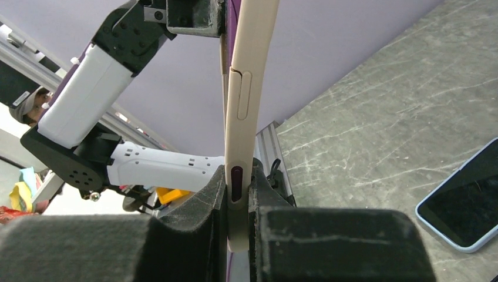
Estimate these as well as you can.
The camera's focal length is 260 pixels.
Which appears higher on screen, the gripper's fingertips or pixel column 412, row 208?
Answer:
The gripper's fingertips.
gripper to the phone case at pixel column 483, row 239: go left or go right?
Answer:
Right.
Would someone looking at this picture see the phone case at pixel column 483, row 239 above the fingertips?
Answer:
No.
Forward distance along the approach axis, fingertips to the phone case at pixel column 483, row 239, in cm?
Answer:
Approx. 1.4 cm.
